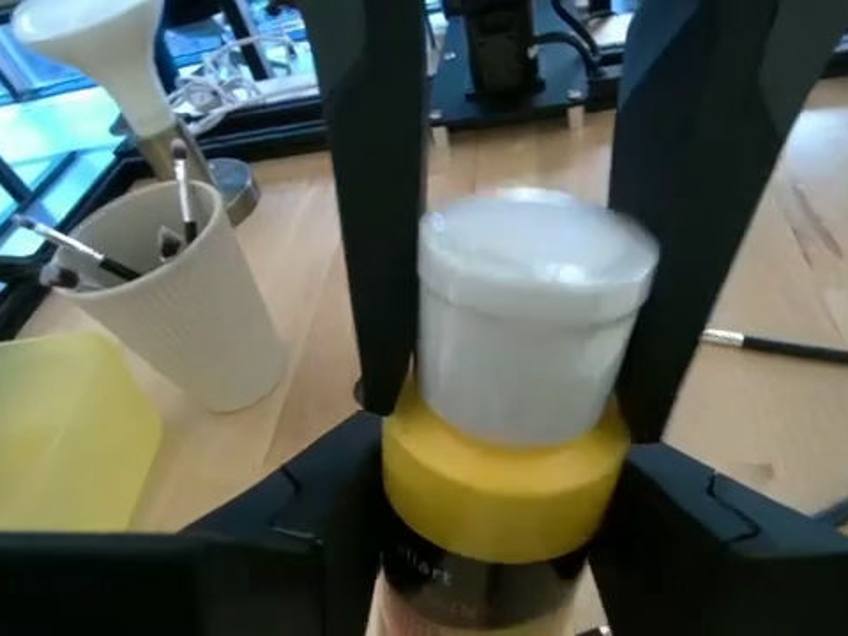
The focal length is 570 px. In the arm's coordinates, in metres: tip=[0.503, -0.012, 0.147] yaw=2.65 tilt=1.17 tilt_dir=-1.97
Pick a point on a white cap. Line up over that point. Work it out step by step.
White cap: pixel (534, 302)
Spot straight below the gripper: (476, 423)
Gap right in the image ≈ 0.011 m
Gap up in the image ≈ -0.025 m (as if seen from straight overhead; perspective puts the point's pixel above the landing spot)
Image right, in the arm's axes = (cos(yaw), sin(yaw)) = (cos(2.65), sin(2.65)) = (-0.882, 0.472)
Image up, in the arm's axes = (-sin(yaw), cos(yaw)) = (-0.472, -0.882)
Move = gap right × image right + gap up × image up = 0.011 × (-0.882, 0.472) + (-0.025) × (-0.472, -0.882) = (0.002, 0.027) m
Goal = tip + move = (0.503, -0.012) + (0.002, 0.027) = (0.505, 0.015) m
Distance to move = √(0.002² + 0.027²) = 0.027 m
Lined up before the move (within 0.02 m)? 0.027 ≥ 0.02, so no
